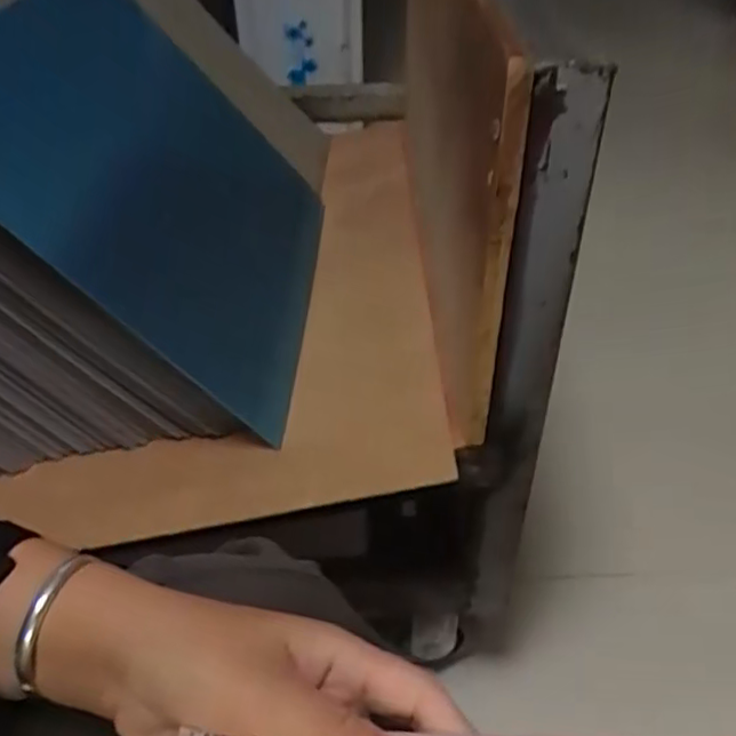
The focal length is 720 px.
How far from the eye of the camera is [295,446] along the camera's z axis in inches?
20.59

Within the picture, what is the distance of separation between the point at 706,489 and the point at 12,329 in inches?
38.87

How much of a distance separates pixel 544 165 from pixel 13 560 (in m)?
0.304

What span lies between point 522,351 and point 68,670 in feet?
1.003

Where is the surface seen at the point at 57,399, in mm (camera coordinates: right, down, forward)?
(-235, 24, 545)

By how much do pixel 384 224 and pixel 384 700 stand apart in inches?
21.22

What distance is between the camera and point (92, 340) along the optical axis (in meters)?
0.497

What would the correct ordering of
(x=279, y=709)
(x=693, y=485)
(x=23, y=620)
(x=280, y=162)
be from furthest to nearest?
1. (x=693, y=485)
2. (x=280, y=162)
3. (x=23, y=620)
4. (x=279, y=709)

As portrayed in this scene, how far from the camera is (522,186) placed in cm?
35.4

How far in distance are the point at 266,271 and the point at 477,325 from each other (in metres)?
0.415

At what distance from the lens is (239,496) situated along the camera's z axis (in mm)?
511

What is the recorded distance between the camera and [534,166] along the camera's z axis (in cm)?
36.3

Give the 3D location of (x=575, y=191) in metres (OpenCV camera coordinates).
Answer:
(0.109, -0.093, 0.379)

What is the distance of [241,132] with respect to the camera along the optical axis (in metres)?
0.732

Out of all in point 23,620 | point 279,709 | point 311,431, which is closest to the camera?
point 279,709

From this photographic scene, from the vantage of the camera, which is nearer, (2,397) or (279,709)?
(279,709)

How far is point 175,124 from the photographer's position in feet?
2.472

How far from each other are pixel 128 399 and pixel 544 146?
0.352 meters

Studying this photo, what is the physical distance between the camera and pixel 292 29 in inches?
54.57

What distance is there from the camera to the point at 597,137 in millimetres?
363

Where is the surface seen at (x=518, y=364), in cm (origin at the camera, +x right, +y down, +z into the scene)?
(9.7, -0.3, 46.4)

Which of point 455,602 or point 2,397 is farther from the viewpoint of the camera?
point 455,602
